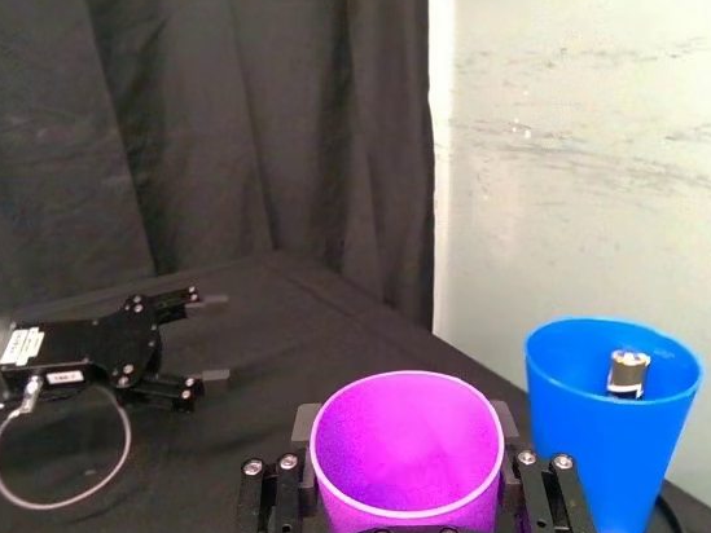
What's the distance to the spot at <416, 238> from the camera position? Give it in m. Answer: 0.937
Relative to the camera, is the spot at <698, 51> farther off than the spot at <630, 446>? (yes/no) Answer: yes
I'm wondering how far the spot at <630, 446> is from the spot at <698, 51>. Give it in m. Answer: 0.536
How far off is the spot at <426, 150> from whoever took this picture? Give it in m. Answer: 0.891
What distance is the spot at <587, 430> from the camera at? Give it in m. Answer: 0.181
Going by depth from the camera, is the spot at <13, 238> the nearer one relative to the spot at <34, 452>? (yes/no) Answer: no
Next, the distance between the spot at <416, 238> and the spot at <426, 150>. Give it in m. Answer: 0.160
